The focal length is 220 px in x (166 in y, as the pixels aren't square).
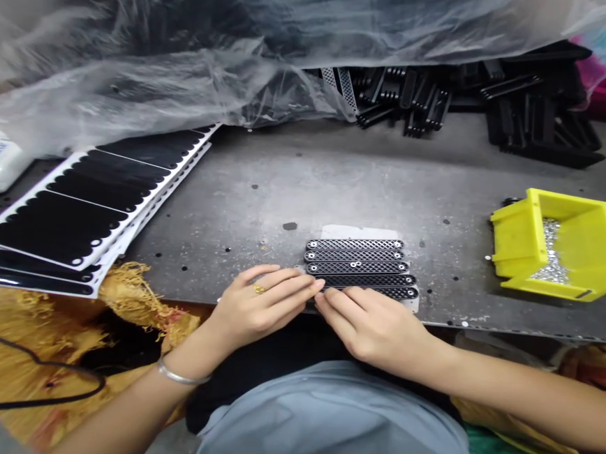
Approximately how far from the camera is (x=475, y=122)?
1.503 feet

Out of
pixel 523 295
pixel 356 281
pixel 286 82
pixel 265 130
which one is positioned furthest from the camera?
pixel 265 130

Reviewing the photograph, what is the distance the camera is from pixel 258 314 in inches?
8.47

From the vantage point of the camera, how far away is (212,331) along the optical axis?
0.24 meters

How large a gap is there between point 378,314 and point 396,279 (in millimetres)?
100

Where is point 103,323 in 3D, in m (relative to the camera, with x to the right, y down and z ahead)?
(-0.409, 0.263, 0.476)

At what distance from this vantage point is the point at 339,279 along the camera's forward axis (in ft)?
0.91

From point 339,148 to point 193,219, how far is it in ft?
0.98

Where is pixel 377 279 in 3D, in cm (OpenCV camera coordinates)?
(9.7, 9.0, 27.9)

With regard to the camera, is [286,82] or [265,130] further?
[265,130]

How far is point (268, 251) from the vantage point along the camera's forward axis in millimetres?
327

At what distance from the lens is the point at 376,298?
0.697 feet

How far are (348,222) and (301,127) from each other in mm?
270

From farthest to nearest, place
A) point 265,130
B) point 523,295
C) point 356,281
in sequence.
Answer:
point 265,130 > point 523,295 > point 356,281

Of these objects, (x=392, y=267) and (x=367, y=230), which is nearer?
(x=392, y=267)

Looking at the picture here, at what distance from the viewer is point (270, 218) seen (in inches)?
13.73

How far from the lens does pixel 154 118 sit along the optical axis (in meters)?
0.33

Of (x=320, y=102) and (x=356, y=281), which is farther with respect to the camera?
(x=320, y=102)

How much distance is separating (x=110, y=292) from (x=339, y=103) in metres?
0.51

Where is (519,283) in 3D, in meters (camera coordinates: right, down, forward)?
(0.286, 0.099, 0.273)

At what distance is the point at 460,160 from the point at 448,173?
55 millimetres

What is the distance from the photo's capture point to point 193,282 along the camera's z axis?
30.6 cm

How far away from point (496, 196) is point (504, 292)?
22.0cm
